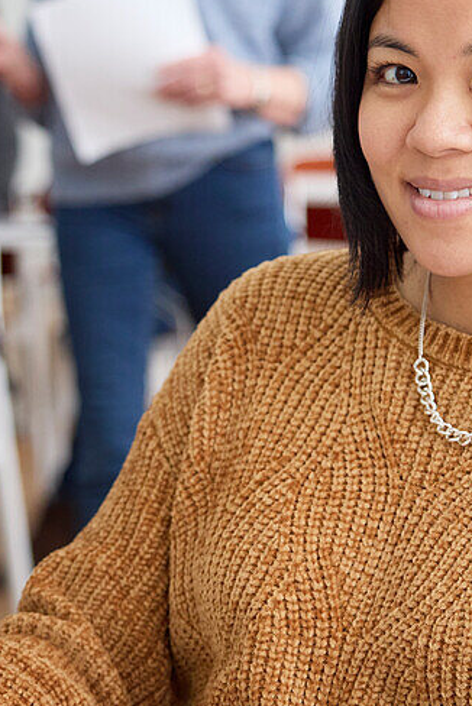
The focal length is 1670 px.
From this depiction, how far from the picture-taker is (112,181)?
97.5 inches

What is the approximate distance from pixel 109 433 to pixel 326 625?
1.47m

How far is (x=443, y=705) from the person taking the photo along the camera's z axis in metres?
1.03

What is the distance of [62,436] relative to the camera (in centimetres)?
472

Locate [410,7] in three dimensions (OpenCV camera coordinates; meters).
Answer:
(0.11, -0.22, 1.04)

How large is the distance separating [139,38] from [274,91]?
0.21 m

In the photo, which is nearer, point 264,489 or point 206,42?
point 264,489

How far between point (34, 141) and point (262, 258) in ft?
12.0

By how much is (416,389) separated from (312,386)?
0.08 metres

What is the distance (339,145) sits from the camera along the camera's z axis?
46.9 inches

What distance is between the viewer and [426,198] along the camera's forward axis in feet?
3.48

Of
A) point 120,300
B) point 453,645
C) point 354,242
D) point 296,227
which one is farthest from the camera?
point 296,227

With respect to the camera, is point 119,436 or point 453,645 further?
point 119,436

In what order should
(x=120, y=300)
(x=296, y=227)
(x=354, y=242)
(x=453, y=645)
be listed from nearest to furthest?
(x=453, y=645), (x=354, y=242), (x=120, y=300), (x=296, y=227)

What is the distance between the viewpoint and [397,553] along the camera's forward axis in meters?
1.07

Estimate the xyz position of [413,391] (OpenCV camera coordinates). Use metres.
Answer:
(0.12, 0.03, 1.13)

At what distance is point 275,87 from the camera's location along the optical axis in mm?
2444

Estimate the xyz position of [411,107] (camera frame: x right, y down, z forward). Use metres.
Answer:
(0.11, -0.16, 1.05)

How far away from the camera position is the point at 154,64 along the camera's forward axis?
2449 millimetres

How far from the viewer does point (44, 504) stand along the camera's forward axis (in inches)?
146

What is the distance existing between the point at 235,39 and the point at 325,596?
1614 millimetres

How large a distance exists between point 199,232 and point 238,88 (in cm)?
23

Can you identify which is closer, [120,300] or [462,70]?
[462,70]
